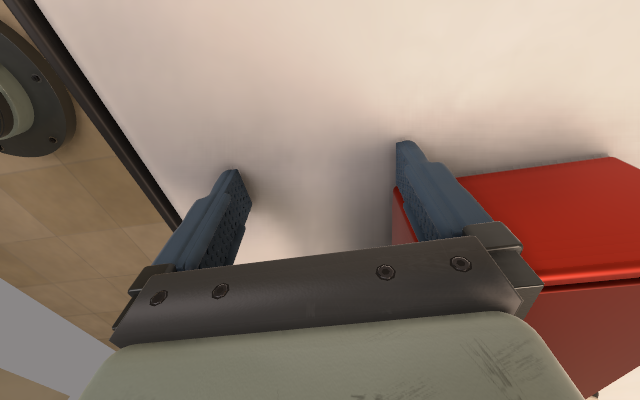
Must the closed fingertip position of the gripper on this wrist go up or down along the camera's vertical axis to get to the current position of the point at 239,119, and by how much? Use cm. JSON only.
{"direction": "up", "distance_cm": 2.8}

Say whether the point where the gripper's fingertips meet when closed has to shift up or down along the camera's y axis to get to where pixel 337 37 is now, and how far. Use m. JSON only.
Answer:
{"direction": "up", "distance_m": 0.058}

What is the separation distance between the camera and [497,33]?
10.9 centimetres

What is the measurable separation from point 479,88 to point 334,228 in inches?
4.69

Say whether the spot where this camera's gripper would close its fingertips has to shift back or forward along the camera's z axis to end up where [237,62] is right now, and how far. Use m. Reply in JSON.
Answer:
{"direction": "back", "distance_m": 0.037}

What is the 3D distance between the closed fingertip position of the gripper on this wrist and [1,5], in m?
1.16

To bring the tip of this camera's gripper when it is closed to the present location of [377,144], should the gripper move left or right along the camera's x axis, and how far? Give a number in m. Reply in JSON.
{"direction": "right", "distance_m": 0.034}

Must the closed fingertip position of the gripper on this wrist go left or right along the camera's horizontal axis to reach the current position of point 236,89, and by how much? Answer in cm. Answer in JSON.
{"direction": "left", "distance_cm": 4.1}

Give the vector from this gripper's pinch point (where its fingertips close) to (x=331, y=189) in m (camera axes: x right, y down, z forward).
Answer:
(0.009, 0.008, 0.007)

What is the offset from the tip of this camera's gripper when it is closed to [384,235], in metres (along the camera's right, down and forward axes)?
(0.050, 0.042, 0.033)

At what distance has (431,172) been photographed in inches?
4.22

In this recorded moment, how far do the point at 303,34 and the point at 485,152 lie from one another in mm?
120

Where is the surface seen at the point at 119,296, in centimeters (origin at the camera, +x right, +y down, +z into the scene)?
(-127.3, 61.3, 154.6)

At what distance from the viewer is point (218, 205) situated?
0.391 feet

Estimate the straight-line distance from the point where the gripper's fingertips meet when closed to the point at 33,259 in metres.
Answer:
1.98

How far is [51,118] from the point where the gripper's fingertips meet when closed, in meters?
1.16

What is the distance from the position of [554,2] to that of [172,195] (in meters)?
0.22

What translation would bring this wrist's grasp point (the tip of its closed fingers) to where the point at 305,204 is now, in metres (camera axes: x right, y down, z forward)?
(-0.009, 0.018, 0.014)

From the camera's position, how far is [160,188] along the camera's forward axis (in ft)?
0.55

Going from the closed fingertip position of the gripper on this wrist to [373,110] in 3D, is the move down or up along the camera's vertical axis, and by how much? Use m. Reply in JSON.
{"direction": "up", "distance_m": 0.032}
